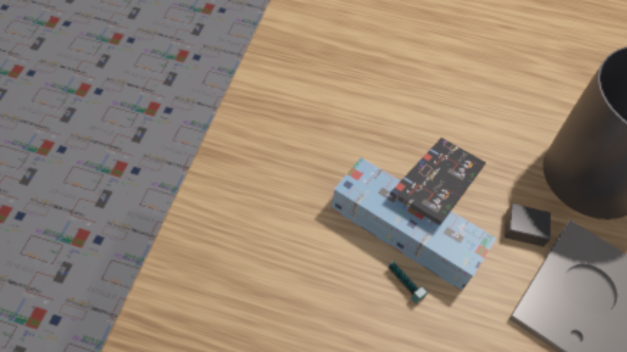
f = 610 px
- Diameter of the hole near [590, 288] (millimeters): 42
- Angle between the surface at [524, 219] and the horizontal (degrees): 0
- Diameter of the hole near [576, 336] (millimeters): 10
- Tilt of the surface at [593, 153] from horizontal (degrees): 89
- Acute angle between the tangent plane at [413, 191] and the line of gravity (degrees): 69
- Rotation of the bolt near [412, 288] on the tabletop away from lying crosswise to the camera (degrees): 51
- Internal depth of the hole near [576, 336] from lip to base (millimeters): 4
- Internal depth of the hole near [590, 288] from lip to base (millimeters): 4
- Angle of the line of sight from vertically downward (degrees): 33
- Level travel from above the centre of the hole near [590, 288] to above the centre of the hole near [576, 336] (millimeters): 43
